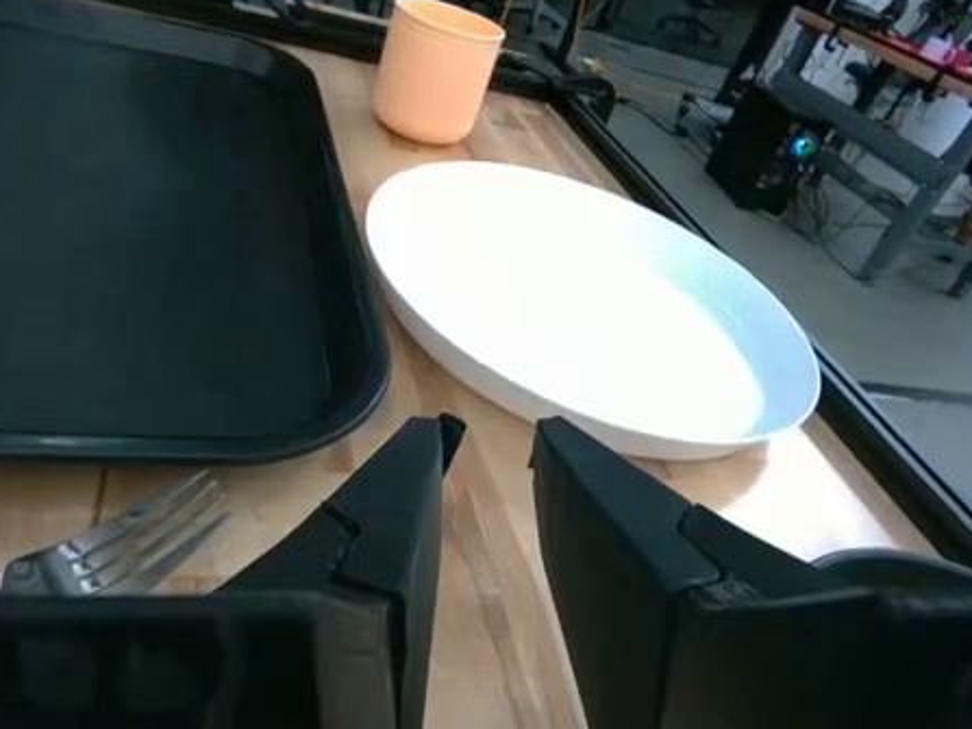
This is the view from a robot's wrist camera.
Question: Could you estimate how far the plate at pixel 590,303 is from the camera (m)? Round it.
Answer: 0.44 m

Question: the cup at pixel 440,70, width
[m] Round it.
Answer: 0.08 m

Question: Of the tray at pixel 27,205 and the fork at pixel 116,545, which is a longer way from the camera?
Answer: the tray

Question: How far does the cup at pixel 440,70 lie from the point of view of this shot (m)? Round it.
Answer: 0.52 m

